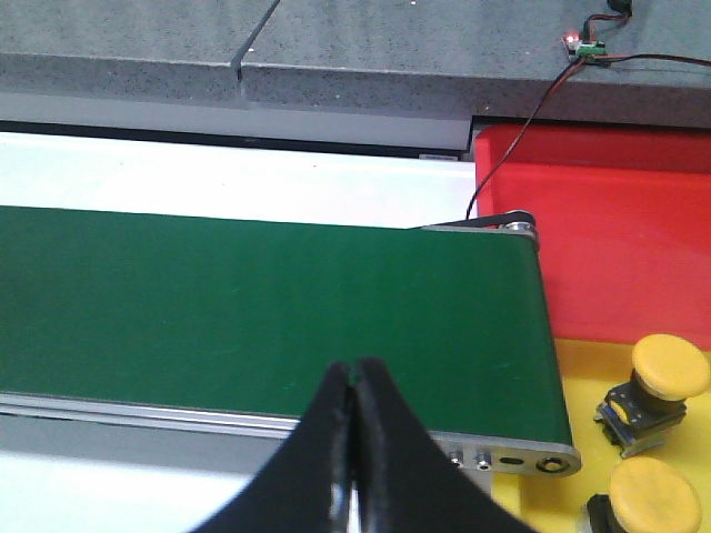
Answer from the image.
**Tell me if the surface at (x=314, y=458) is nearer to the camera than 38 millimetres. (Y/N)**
N

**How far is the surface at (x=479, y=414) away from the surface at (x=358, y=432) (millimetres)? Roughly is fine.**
roughly 203 millimetres

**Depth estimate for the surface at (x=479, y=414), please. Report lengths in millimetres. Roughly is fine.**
Close to 279 millimetres.

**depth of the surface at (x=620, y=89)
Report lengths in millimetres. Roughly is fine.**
I'd estimate 470 millimetres.

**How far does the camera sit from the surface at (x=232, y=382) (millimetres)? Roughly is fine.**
Looks like 295 millimetres.

